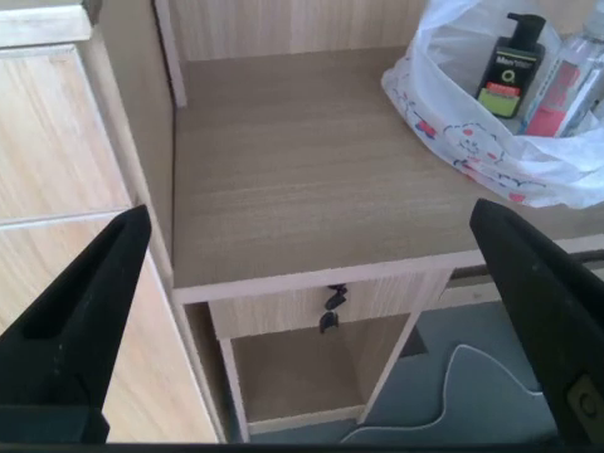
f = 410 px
| the spot at pixel [55, 37] z distance from camera | 214mm |
| the spot at pixel [389, 383] distance to camera | 1056mm |
| farther target (the spot at pixel [28, 183], the spot at pixel [388, 244]) | the spot at pixel [388, 244] |
| nearest pick (the spot at pixel [38, 238], the spot at pixel [485, 169]) | the spot at pixel [38, 238] |
| the spot at pixel [28, 183] distance from the spot at pixel [38, 238] | 57mm |
